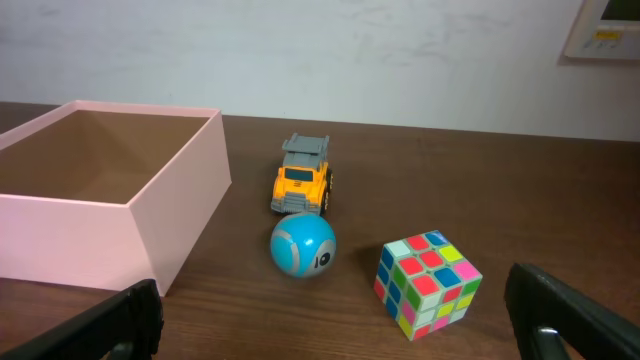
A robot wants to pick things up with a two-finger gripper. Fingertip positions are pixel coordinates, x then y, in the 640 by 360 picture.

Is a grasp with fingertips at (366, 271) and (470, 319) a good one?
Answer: Yes

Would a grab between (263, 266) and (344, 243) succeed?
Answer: Yes

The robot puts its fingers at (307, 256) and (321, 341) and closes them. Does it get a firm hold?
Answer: No

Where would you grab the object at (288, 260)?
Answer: [[257, 249], [347, 246]]

